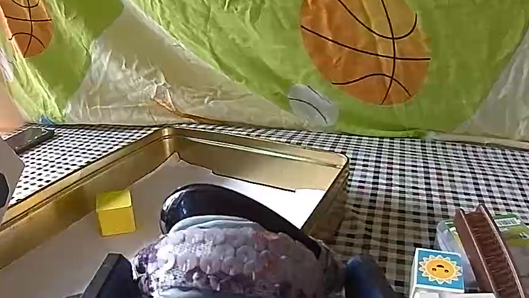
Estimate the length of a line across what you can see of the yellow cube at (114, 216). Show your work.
True span ≈ 3.6 cm
Edges: (111, 191), (118, 235)
Span in the image = √((118 - 111)² + (235 - 191)²) = 45 px
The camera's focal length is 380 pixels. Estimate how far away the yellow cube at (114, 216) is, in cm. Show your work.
Depth = focal length × true span / span in the image = 380 × 3.6 / 45 = 30.4 cm
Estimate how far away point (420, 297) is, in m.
0.168
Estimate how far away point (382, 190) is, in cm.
34.8
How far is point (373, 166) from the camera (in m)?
0.395
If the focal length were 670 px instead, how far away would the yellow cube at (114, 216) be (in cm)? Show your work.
Depth = focal length × true span / span in the image = 670 × 3.6 / 45 = 53.6 cm
